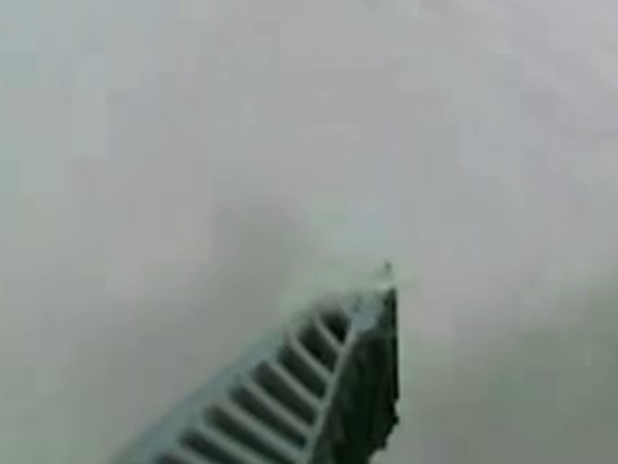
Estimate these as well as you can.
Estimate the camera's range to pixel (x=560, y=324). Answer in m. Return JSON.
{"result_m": 0.149}
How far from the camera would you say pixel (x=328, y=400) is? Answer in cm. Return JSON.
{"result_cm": 10.8}
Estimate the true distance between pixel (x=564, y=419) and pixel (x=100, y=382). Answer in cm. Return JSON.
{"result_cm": 7.4}
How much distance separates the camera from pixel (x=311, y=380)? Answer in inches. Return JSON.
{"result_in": 4.5}
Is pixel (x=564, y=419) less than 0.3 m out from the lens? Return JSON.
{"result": true}
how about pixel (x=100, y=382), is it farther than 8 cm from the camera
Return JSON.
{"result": true}
